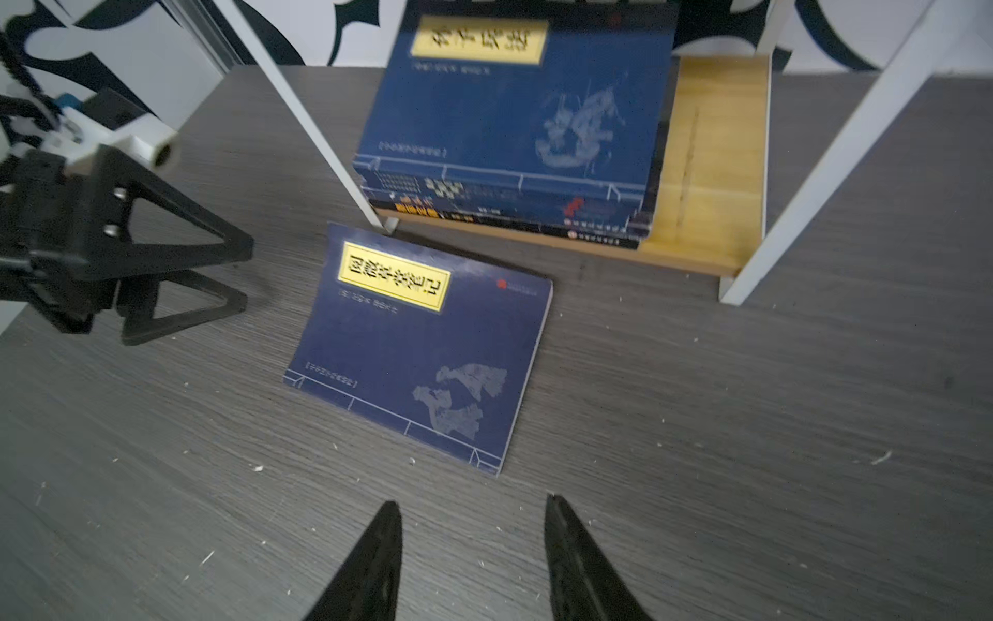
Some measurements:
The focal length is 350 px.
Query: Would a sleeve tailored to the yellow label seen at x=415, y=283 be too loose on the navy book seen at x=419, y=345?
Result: no
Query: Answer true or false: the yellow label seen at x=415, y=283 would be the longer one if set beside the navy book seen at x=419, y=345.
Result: false
